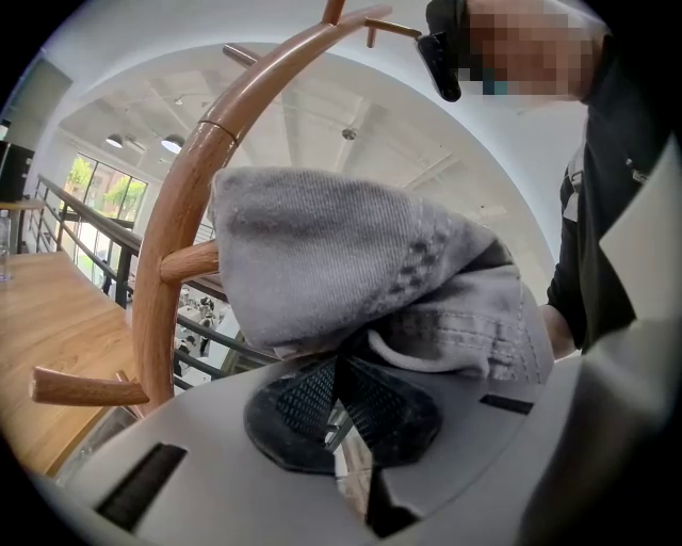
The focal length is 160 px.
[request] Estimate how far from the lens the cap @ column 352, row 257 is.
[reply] ~0.08 m.
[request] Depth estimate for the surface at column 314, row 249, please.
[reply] ~0.09 m.
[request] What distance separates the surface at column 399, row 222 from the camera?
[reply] ~0.08 m.
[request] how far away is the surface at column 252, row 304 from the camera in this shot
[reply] ~0.09 m.
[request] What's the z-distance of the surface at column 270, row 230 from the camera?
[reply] ~0.08 m.
